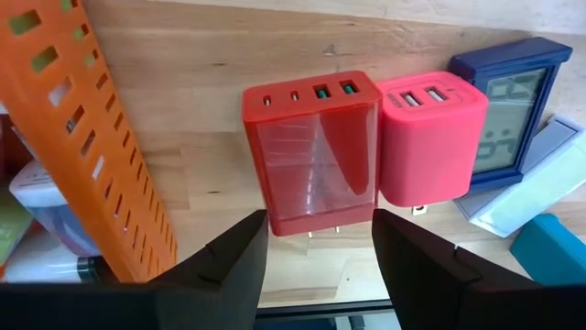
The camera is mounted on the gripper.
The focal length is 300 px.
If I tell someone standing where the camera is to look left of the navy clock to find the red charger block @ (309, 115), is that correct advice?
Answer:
yes
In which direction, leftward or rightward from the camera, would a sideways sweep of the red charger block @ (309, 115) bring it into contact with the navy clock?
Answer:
rightward
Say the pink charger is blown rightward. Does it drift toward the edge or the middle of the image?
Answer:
the edge
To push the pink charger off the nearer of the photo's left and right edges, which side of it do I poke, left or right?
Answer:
left
